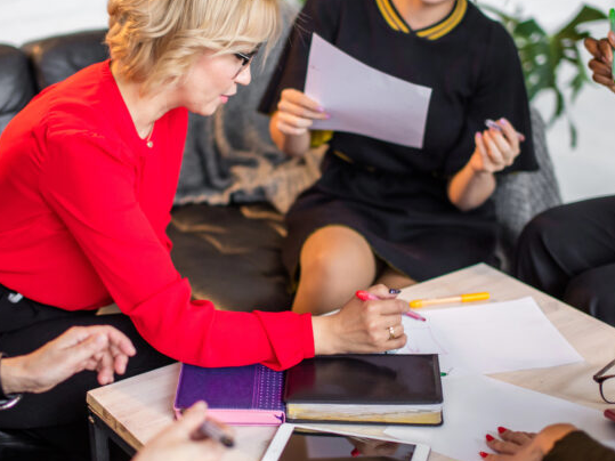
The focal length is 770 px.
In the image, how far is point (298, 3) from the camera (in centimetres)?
300

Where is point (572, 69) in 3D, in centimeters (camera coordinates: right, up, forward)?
(151, 92, 447)

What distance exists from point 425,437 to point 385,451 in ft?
0.25

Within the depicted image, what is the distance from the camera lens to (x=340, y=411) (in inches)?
43.3

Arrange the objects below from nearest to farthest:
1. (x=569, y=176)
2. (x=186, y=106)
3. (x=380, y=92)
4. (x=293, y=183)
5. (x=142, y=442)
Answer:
(x=142, y=442) < (x=186, y=106) < (x=380, y=92) < (x=293, y=183) < (x=569, y=176)

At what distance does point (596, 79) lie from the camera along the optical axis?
5.41 ft

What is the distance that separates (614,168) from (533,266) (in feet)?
6.96

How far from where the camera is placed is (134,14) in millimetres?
1247

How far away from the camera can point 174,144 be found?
1503mm

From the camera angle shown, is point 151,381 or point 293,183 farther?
point 293,183

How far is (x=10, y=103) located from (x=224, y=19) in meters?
1.19

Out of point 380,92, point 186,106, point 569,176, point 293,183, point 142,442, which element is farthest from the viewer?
point 569,176

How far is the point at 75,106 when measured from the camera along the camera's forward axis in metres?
1.24

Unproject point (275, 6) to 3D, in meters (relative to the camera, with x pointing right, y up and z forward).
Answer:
(-0.06, 0.39, 1.33)

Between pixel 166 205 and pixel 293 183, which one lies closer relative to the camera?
pixel 166 205

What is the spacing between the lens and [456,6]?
6.39 ft

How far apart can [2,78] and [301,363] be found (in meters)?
1.45

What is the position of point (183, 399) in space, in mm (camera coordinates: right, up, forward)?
(-183, -249, 1116)

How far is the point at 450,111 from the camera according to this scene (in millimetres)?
1960

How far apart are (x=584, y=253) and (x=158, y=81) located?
1191 mm

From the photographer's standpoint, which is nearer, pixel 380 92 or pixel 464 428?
pixel 464 428

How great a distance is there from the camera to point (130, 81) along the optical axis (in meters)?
1.31

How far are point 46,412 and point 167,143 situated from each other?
551 millimetres
